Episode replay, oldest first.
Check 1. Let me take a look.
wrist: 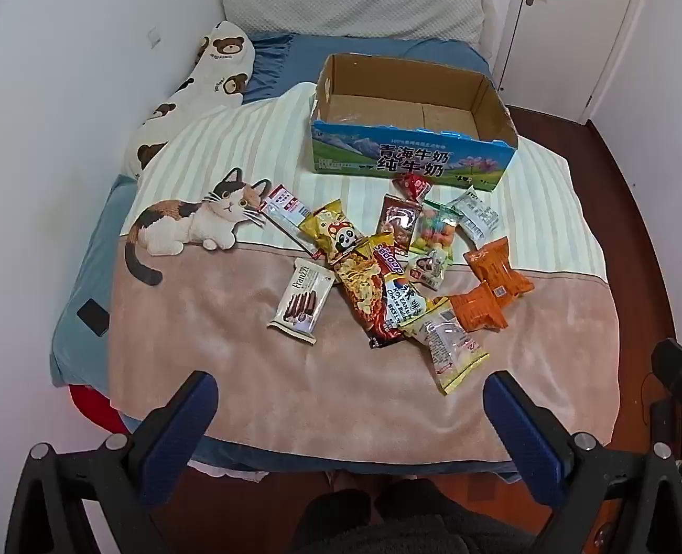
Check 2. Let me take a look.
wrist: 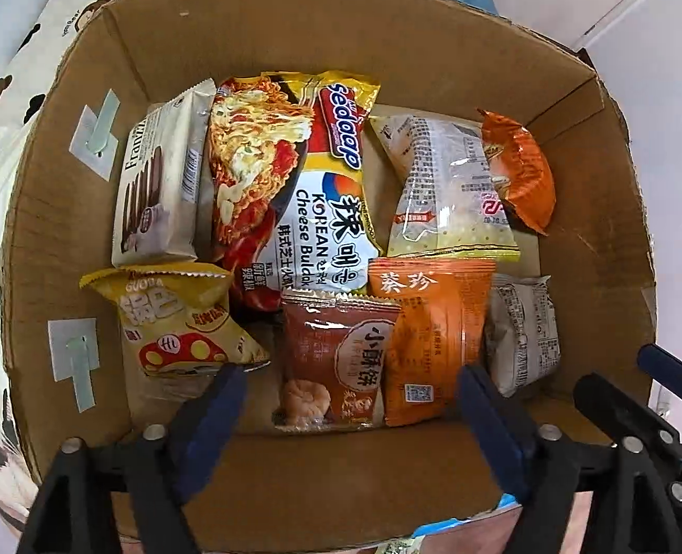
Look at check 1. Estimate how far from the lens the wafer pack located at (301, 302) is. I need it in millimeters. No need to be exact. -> Depth: 470 millimeters.
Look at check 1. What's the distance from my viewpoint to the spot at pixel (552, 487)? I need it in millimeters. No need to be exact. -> About 63 millimeters.
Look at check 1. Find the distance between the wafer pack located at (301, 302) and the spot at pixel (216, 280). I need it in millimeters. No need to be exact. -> Approximately 144 millimeters.
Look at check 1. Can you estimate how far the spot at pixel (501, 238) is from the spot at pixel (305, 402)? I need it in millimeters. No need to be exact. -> Looks like 403 millimeters.
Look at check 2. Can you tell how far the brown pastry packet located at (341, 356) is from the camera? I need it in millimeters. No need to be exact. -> Depth: 176 millimeters.
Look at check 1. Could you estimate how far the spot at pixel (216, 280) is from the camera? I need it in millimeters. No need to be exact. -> Close to 484 millimeters.
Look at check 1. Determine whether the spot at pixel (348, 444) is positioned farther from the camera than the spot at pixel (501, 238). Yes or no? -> No.
